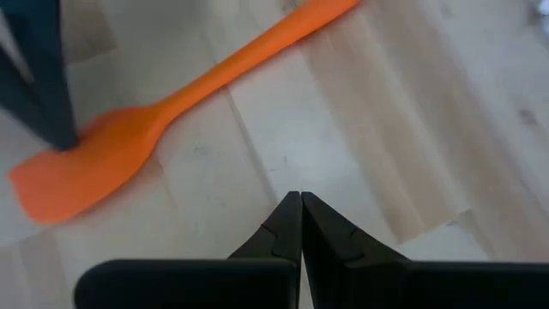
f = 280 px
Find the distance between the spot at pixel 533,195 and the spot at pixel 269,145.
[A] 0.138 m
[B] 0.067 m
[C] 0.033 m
[A]
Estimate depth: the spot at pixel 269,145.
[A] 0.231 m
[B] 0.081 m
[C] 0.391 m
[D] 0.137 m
[D]
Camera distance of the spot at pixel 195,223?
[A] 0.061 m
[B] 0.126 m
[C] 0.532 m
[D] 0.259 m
[B]
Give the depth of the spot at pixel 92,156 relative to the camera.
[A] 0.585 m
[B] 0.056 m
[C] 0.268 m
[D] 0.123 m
[D]
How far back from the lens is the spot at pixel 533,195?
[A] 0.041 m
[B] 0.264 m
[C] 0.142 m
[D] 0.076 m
[C]
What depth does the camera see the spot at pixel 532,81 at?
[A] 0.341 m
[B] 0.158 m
[B]
